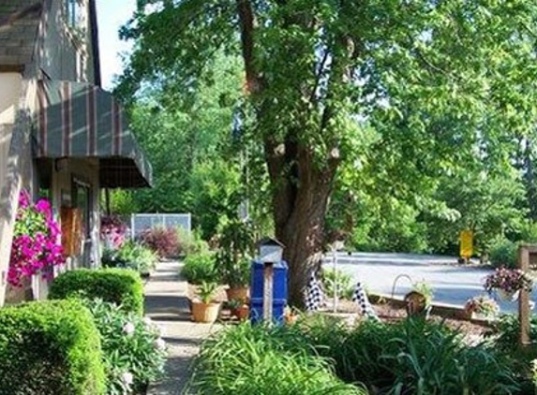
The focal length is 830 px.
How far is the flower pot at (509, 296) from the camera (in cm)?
1058.2
